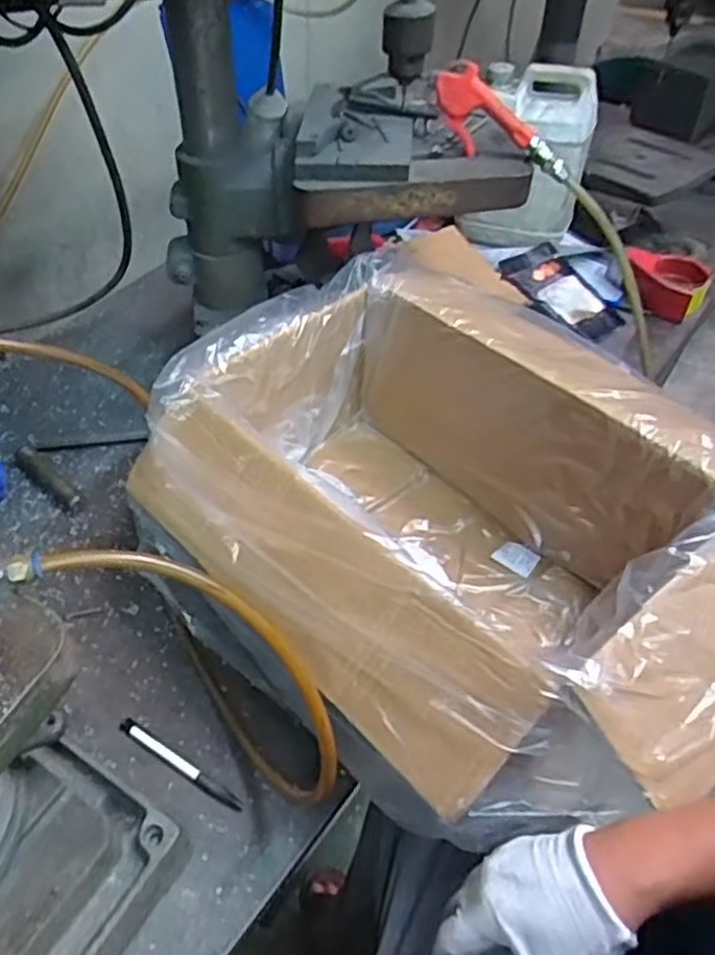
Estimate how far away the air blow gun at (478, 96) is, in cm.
82.6
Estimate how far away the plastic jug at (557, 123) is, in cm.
116.5
